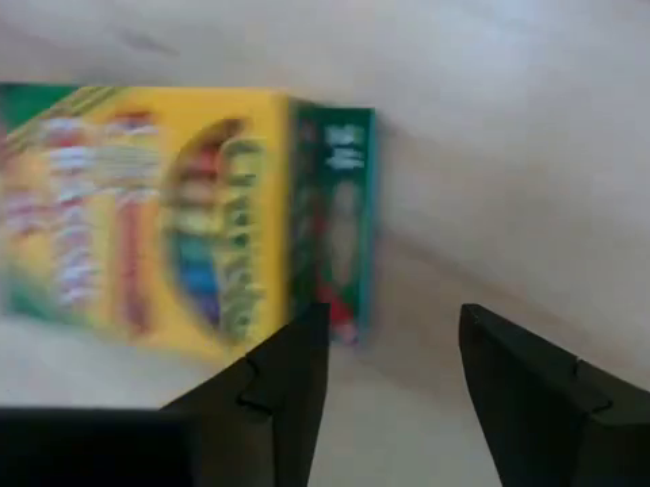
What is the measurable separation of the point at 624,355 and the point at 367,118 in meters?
0.091

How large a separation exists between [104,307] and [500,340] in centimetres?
9.7

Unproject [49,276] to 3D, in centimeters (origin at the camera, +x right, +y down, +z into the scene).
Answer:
(-7.3, 0.9, 12.2)

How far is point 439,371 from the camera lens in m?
0.126

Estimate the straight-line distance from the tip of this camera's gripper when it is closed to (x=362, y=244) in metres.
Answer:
0.025

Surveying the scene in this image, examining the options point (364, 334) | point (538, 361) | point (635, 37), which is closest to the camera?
point (538, 361)

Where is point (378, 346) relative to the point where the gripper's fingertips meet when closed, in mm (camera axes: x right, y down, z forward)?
(-2, 12, 23)

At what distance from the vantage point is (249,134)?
0.097 meters

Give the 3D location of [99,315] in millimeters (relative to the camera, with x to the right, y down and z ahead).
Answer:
(-59, 19, 119)

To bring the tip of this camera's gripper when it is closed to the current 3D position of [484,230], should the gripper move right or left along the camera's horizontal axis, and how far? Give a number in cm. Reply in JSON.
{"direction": "right", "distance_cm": 2.4}

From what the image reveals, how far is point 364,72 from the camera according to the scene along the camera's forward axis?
0.382 feet

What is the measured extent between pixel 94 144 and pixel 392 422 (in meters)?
0.112

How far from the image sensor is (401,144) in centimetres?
11.7

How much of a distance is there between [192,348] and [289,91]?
74mm

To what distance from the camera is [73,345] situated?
0.567 ft

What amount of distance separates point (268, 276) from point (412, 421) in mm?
68

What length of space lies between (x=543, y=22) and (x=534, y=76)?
12 millimetres

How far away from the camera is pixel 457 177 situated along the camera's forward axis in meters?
0.114

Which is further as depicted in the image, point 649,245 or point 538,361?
point 649,245

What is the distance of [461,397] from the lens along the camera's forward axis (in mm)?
125

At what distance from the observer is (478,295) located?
4.64 inches

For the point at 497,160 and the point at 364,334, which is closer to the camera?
the point at 497,160

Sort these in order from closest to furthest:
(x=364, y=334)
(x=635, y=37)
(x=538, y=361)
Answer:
(x=538, y=361)
(x=635, y=37)
(x=364, y=334)

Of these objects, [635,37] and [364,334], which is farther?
[364,334]

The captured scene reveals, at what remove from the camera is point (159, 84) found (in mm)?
138

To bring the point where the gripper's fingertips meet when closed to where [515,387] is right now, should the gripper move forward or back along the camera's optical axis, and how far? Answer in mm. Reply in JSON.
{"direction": "back", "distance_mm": 34}

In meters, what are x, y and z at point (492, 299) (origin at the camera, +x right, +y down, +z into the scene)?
(0.046, 0.015, 0.117)
